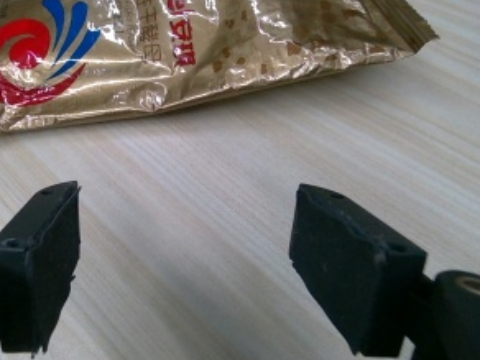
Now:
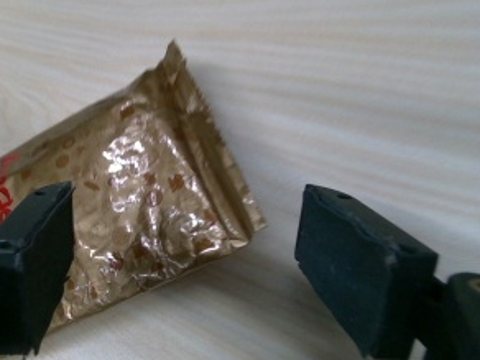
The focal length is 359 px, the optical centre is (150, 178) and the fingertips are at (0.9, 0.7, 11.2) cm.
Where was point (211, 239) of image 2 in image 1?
[383, 47]
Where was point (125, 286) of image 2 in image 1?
[294, 69]
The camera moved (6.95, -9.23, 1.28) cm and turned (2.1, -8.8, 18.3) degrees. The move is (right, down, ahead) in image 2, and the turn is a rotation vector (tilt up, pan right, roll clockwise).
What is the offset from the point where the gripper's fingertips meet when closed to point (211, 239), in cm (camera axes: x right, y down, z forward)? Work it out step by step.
Same point in image 1: (383, 47)
Lens distortion: small
With the camera's turn undone = (383, 47) rotated by (-2.1, 8.8, -18.3) degrees = (406, -33)
Disparity in y = -33 − 239 = -272 px
Pixels from centre = -33 − 178 = -211 px
Depth = (focal length × move down − pixels from centre × move ahead) / disparity = (359 × (-9.23) − (-211) × 1.28) / (-272) = (-3313.57 − (-270.08)) / (-272) = -3043.49 / (-272) = 11.2 cm
Right of the camera = (x − centre x) × depth / focal length = (211 − 150) × 11.2 / 359 = 1.9 cm
Down from the camera = (y − centre y) × depth / focal length = (239 − 178) × 11.2 / 359 = 1.9 cm
From the fingertips = (right, down, depth) − fingertips = (1.9, 1.9, 11.2) − (0.9, 0.7, 11.2) = (1.0, 1.2, 0.0) cm
Between the fingers? maybe
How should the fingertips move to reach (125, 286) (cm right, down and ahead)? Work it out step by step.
Same point in image 1: (294, 69)
Lens distortion: small
With the camera's turn undone = (294, 69) rotated by (-2.1, 8.8, -18.3) degrees = (316, 25)
Disparity in y = 25 − 286 = -261 px
Pixels from centre = 25 − 178 = -153 px
Depth = (focal length × move down − pixels from centre × move ahead) / disparity = (359 × (-9.23) − (-153) × 1.28) / (-261) = (-3313.57 − (-195.84)) / (-261) = -3117.73 / (-261) = 11.9 cm
Right of the camera = (x − centre x) × depth / focal length = (125 − 150) × 11.9 / 359 = -0.8 cm
Down from the camera = (y − centre y) × depth / focal length = (286 − 178) × 11.9 / 359 = 3.6 cm
From the fingertips = (right, down, depth) − fingertips = (-0.8, 3.6, 11.9) − (0.9, 0.7, 11.2) = (-1.7, 2.9, 0.7) cm
Between the fingers? no
